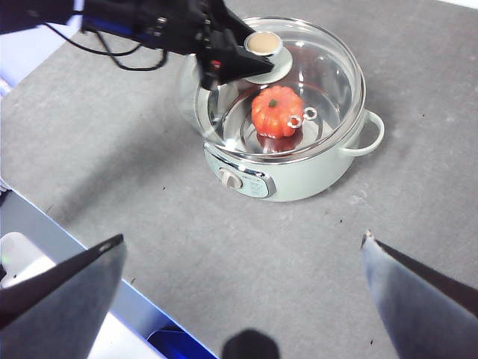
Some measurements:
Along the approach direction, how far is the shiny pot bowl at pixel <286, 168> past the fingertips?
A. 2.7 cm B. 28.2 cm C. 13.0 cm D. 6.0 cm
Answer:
B
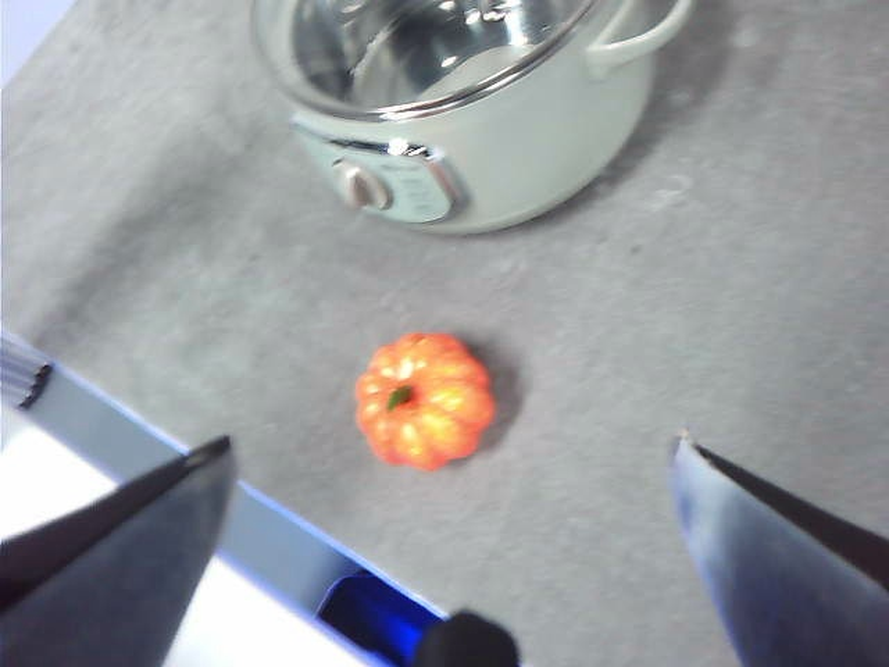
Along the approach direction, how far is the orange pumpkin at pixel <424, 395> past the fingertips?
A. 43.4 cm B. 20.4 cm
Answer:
B
